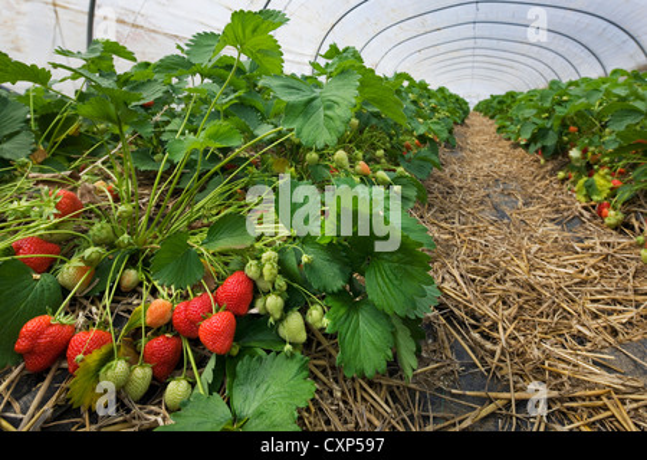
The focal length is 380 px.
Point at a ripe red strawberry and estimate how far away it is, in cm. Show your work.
Location: (43, 341)
Endpoints: (25, 360), (65, 321)
Size in pixels = sqrt((65 - 25)^2 + (360 - 321)^2) = 56 px
Actual size ≈ 3.9 cm
Depth = focal length * actual size / size in pixels = 380 * 3.9 / 56 = 26.5 cm
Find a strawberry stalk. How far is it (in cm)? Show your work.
Location: (193, 365)
Endpoints: (183, 337), (203, 394)
Size in pixels = sqrt((203 - 183)^2 + (394 - 337)^2) = 60 px
Actual size ≈ 4.4 cm
Depth = focal length * actual size / size in pixels = 380 * 4.4 / 60 = 27.9 cm
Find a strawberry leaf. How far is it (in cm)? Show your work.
Location: (317, 107)
Endpoints: (260, 84), (351, 112)
Size in pixels = sqrt((351 - 260)^2 + (112 - 84)^2) = 95 px
Actual size ≈ 8.2 cm
Depth = focal length * actual size / size in pixels = 380 * 8.2 / 95 = 32.8 cm
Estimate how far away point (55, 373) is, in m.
0.276
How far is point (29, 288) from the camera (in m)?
0.280
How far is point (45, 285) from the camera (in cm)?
28.6
